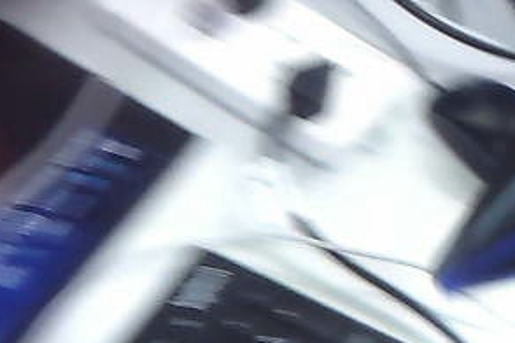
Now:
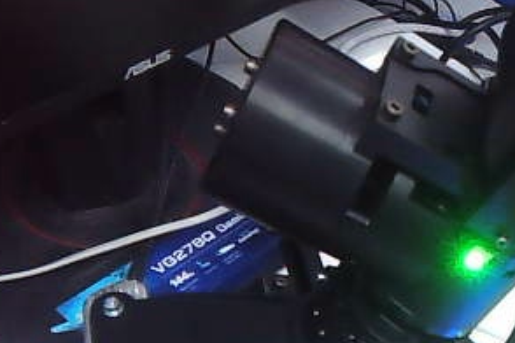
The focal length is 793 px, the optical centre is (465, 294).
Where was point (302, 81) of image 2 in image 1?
moved
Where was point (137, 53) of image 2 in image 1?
out of view
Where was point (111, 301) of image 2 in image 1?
out of view
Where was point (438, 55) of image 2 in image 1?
out of view
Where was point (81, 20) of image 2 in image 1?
out of view
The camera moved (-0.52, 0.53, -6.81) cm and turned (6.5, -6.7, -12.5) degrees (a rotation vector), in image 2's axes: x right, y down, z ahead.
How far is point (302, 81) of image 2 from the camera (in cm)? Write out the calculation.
Same point in image 1: it moved, so can't triangulate
Depth ≈ 23.7 cm
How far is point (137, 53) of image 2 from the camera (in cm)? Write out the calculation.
Same point in image 1: out of view, so can't triangulate
Depth ≈ 41.5 cm
